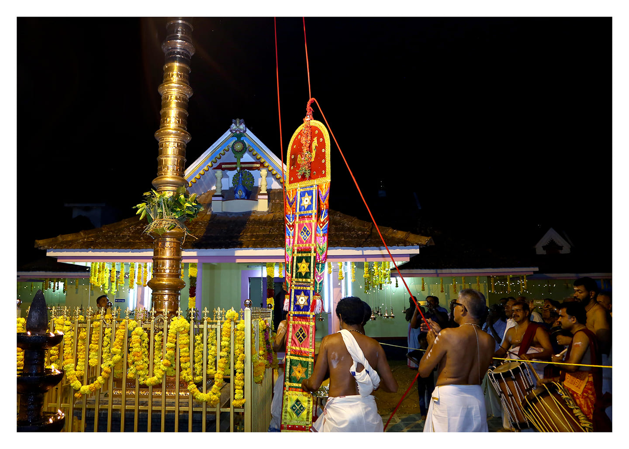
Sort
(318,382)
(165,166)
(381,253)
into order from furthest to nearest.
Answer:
1. (381,253)
2. (165,166)
3. (318,382)

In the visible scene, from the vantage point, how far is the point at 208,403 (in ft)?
17.1

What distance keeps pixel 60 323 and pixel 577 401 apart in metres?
6.34

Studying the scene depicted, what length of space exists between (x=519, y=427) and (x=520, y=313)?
1.60 m

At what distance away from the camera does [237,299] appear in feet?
42.1

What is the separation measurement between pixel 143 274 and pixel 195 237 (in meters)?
2.66

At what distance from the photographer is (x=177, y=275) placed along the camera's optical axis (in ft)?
23.2

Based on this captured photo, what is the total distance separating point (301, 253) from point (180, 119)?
3.43m

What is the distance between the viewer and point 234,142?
12180 mm

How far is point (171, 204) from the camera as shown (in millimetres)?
6977

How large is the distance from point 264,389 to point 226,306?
708 centimetres

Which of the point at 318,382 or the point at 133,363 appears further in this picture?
the point at 133,363

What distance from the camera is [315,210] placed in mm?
5820

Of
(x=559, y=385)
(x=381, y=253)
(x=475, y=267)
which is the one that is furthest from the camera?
(x=475, y=267)

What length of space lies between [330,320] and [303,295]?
17.7ft

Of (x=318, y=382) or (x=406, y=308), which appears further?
(x=406, y=308)

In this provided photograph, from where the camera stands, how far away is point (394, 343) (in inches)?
574

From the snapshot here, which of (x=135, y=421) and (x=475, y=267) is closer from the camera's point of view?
(x=135, y=421)

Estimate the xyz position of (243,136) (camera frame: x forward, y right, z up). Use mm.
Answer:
(12211, -2039, 2534)

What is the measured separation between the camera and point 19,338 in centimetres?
357

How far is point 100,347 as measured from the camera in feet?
17.6

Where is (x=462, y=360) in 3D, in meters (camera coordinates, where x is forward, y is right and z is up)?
(3.75, 1.31, -1.20)

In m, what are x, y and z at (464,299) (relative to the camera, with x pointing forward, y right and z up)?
(3.96, 1.39, -0.70)
